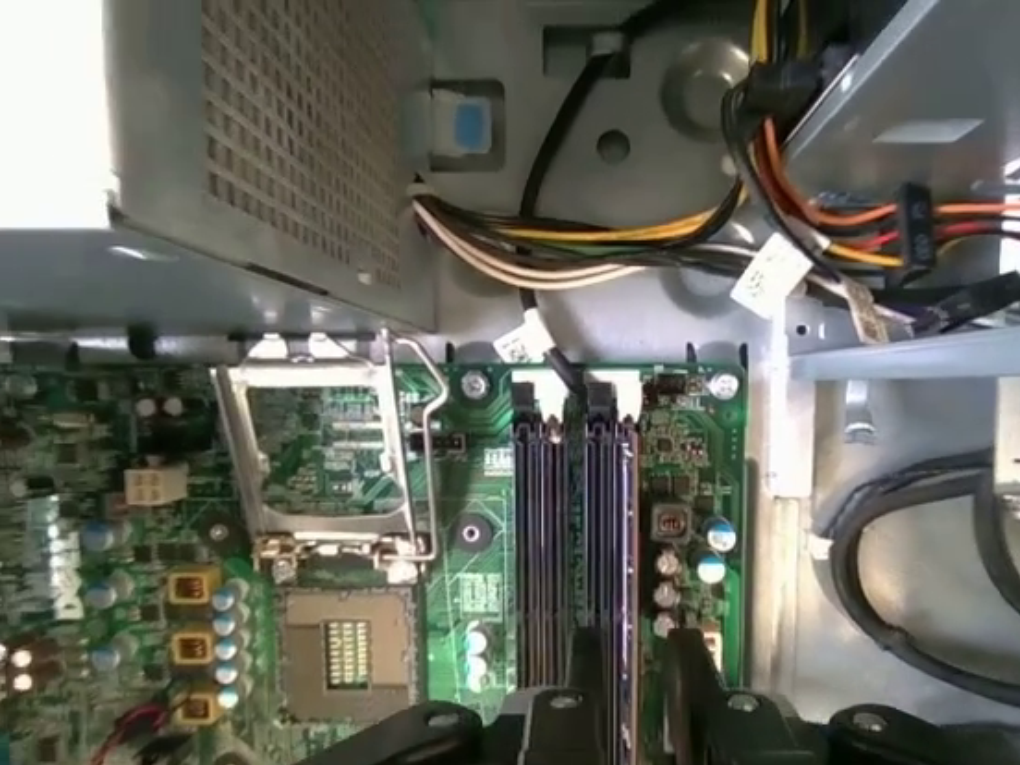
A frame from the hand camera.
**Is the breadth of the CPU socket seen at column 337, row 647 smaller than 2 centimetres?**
no

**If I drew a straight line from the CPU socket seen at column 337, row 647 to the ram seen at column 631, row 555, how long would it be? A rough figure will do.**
About 9 centimetres.

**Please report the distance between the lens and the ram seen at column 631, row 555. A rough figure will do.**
Approximately 20 centimetres.

